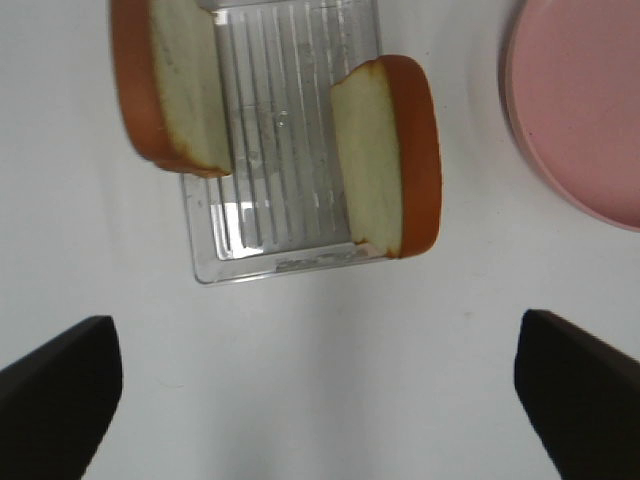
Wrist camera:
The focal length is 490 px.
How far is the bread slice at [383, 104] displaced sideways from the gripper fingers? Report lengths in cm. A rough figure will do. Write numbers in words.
Three centimetres right
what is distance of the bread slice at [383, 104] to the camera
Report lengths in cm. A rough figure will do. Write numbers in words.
Twenty-two centimetres
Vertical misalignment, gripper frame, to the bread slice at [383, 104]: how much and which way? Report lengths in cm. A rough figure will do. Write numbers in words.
Four centimetres up
